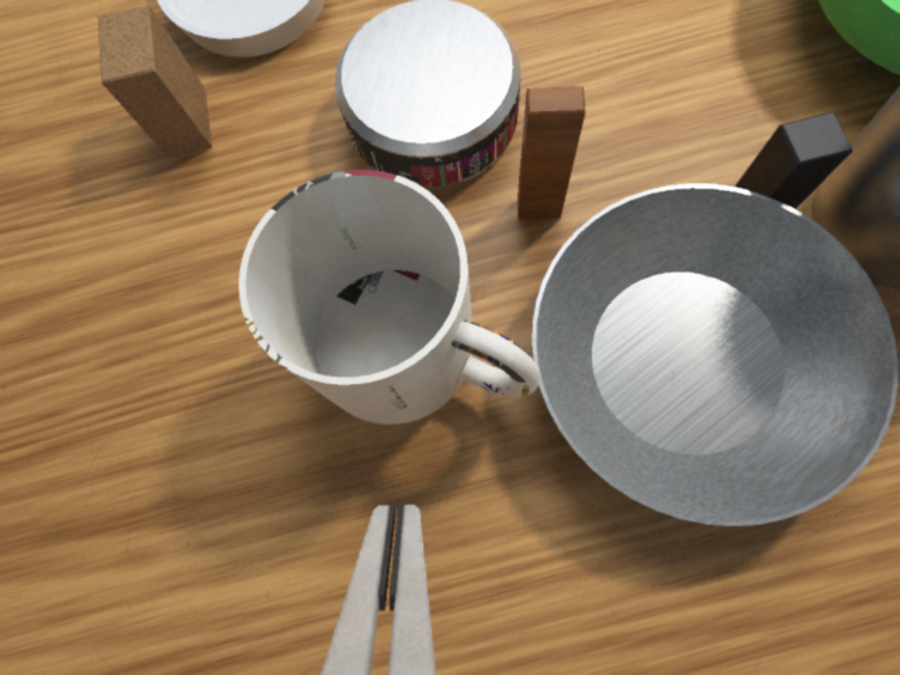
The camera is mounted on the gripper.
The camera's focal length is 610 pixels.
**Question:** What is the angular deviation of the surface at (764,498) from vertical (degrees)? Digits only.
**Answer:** 40

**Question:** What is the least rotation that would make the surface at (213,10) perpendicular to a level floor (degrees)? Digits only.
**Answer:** 90

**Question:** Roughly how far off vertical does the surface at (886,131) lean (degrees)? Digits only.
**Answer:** 3

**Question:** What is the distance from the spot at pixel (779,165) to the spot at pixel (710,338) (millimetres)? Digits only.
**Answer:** 73

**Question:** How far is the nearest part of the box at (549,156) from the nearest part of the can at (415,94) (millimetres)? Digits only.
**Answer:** 20

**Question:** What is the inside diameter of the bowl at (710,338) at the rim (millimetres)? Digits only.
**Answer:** 131

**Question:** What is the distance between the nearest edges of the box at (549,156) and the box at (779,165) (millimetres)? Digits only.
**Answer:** 78

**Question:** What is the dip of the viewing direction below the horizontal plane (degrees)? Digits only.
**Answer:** 73

